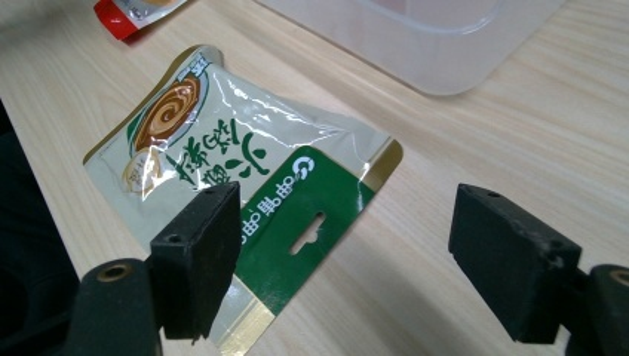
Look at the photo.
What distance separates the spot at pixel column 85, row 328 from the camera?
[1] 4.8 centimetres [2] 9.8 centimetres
[1] 4.8 centimetres
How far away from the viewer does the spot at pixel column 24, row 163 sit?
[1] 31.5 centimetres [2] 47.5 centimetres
[1] 31.5 centimetres
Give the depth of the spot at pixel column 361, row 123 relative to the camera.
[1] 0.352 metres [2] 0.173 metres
[2] 0.173 metres
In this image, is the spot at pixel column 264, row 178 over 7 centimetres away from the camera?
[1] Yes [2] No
[1] Yes
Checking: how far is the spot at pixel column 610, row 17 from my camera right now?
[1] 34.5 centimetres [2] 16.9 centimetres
[2] 16.9 centimetres
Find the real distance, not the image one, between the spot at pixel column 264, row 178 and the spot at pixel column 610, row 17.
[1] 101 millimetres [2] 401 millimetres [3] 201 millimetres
[3] 201 millimetres
